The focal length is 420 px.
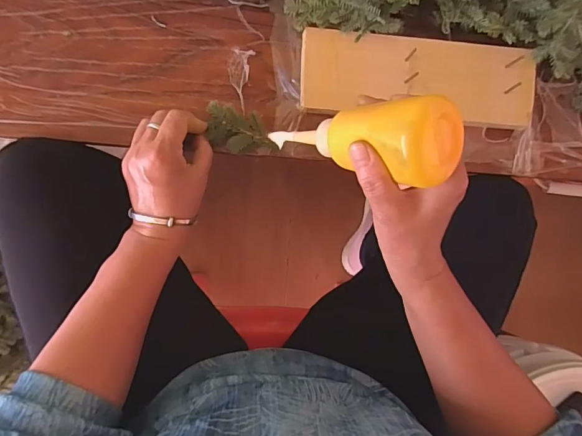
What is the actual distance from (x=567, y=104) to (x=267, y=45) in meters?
0.330

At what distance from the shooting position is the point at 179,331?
512 mm

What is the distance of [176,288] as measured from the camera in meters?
0.506

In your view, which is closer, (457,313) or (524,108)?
(457,313)

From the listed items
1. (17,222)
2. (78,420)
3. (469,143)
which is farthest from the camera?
(469,143)

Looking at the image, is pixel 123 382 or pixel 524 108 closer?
pixel 123 382

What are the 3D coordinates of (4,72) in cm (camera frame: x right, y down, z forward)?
(-28.0, -14.2, 40.6)

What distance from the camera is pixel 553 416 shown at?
1.042 feet

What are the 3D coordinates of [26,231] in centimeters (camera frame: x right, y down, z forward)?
(-25.4, 1.3, 40.1)

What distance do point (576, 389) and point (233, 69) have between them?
0.596 meters

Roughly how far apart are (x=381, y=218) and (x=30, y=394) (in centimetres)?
27.9

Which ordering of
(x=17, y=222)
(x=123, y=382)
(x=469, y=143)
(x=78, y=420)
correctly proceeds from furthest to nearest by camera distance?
(x=469, y=143) → (x=17, y=222) → (x=123, y=382) → (x=78, y=420)

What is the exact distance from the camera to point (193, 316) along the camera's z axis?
1.690 ft

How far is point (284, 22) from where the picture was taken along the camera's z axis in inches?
16.71

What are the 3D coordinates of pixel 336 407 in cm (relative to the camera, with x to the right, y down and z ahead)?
(3.5, 14.5, 31.9)

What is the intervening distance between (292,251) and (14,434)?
2.003 feet

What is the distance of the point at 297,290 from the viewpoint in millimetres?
865

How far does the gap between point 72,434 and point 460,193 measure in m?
0.321

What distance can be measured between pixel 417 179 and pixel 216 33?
0.280 metres

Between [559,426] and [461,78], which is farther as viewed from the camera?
[461,78]

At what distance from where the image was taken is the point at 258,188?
81.4 centimetres

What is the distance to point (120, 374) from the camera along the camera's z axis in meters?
0.343

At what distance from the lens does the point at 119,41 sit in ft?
1.357
